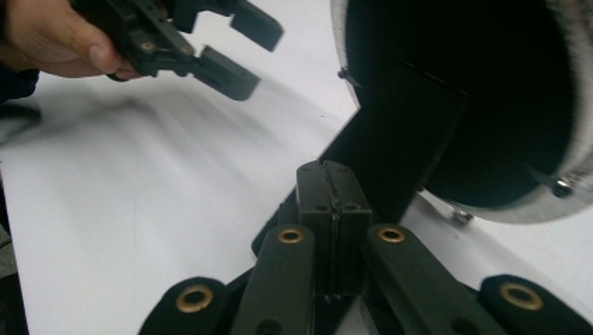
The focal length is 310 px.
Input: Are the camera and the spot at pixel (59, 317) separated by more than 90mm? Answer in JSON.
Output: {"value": true}
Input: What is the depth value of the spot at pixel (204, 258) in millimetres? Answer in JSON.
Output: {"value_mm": 177}
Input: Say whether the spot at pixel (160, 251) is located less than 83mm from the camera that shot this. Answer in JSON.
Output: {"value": false}
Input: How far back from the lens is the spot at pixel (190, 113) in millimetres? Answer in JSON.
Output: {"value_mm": 272}
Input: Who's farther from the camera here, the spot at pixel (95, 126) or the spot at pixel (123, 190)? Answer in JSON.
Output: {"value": "spot at pixel (95, 126)"}
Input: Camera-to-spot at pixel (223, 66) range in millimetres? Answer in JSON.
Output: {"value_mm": 193}
